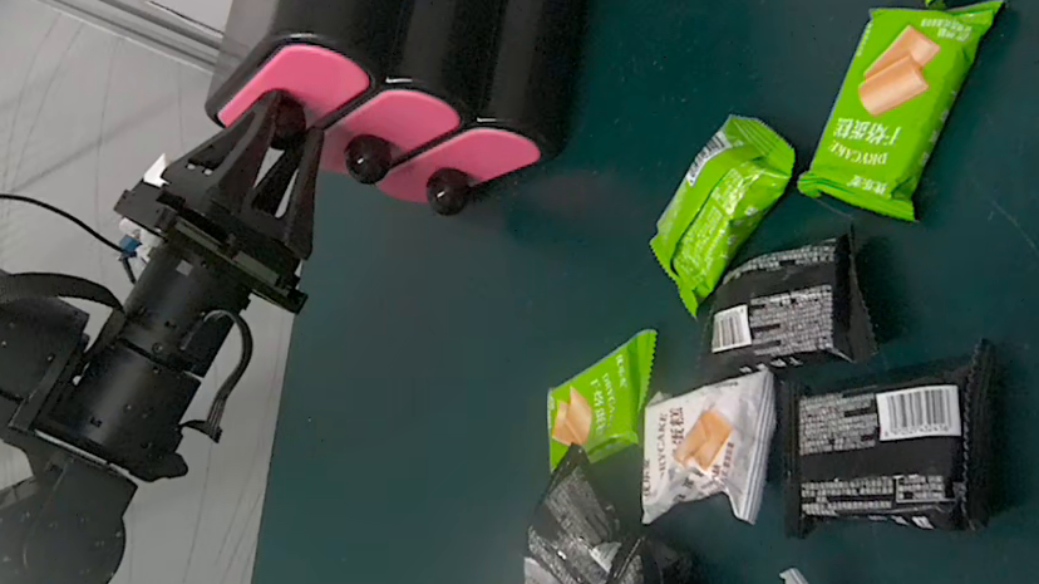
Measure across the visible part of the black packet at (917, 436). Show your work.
Physical span ≈ 7.2 cm
Edge pixels: (783, 442), (993, 434)
Span in pixels = √((993 − 783)² + (442 − 434)²) = 210 px
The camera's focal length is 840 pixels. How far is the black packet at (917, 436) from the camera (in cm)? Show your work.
Distance = focal length × physical span ÷ span in pixels = 840 × 7.2 ÷ 210 = 28.8 cm
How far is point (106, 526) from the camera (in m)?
0.423
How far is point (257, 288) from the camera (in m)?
0.472
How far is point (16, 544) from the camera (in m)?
0.403
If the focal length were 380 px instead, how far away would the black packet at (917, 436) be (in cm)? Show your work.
Distance = focal length × physical span ÷ span in pixels = 380 × 7.2 ÷ 210 = 13.0 cm
